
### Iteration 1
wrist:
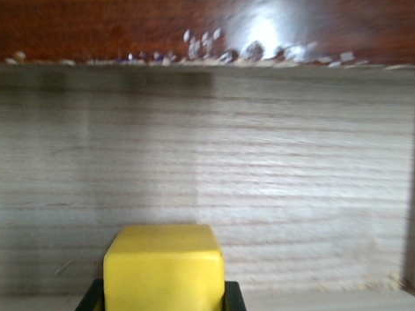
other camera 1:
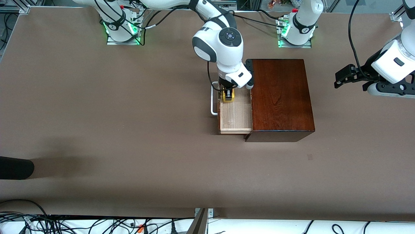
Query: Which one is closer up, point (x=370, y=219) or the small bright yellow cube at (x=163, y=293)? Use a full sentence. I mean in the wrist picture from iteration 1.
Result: From the camera's viewpoint, the closer of point (x=370, y=219) and the small bright yellow cube at (x=163, y=293) is the small bright yellow cube at (x=163, y=293).
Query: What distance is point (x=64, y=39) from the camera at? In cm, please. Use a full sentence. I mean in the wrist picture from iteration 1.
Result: The camera sees point (x=64, y=39) at a depth of 11.0 centimeters.

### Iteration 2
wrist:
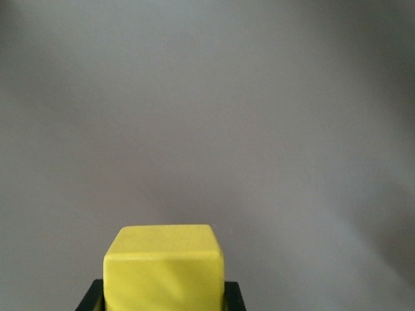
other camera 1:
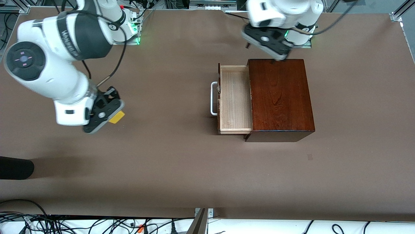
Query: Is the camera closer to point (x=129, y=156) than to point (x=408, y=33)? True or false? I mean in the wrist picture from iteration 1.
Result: False
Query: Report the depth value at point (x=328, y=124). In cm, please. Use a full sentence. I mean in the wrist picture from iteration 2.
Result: Relative to the camera, point (x=328, y=124) sits at a depth of 50.2 centimeters.
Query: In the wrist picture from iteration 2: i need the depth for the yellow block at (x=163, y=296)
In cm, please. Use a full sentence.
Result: The estimated depth of the yellow block at (x=163, y=296) from the camera is 13.5 centimeters.
